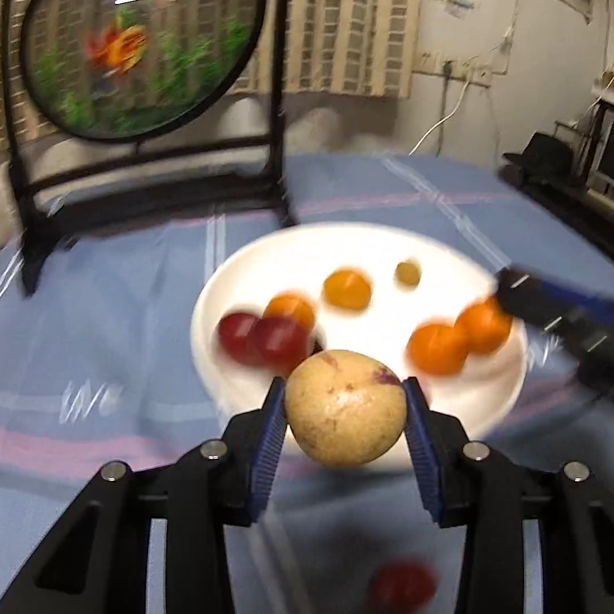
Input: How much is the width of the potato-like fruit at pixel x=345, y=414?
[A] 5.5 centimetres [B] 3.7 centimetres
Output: B
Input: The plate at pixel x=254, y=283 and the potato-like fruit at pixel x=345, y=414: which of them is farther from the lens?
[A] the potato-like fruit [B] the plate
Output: B
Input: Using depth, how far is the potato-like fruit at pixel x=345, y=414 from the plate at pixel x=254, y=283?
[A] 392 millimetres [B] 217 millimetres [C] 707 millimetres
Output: B
